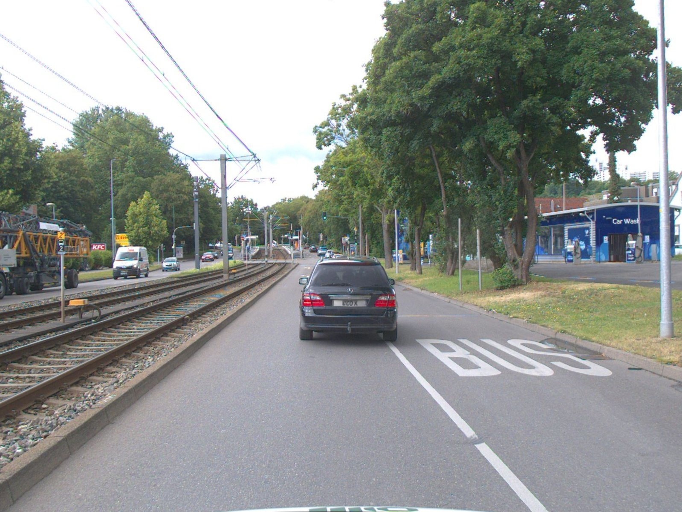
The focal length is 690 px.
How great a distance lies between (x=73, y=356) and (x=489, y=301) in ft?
43.0

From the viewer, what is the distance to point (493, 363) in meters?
10.2

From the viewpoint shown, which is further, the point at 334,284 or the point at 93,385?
the point at 334,284

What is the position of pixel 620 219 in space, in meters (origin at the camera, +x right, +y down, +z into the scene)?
(21.68, -2.70, 53.77)

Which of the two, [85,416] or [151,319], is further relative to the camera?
[151,319]

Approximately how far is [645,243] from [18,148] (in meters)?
44.8

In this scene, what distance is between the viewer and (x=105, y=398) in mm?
6855

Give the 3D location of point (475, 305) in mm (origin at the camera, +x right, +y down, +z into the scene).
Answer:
(3922, 1372, 20139)

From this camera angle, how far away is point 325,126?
53.8 meters

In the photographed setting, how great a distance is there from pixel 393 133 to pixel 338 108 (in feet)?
103

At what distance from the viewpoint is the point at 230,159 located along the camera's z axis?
42612mm

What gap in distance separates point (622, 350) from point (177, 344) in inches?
272

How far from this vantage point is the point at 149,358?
31.5ft

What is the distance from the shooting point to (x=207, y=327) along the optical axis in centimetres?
1381

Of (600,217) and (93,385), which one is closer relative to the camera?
(93,385)

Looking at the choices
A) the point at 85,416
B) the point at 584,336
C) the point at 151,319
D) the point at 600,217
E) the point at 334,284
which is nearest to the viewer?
the point at 85,416

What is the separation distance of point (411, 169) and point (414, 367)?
30.3 meters

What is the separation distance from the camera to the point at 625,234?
56092 mm

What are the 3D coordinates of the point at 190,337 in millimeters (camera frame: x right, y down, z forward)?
(-2653, 1370, 12089)

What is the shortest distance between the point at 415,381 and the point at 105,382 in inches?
147

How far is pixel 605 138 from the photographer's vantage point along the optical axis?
76.2 ft

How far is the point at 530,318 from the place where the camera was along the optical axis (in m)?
15.6

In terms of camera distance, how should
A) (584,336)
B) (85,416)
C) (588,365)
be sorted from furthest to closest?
(584,336) → (588,365) → (85,416)
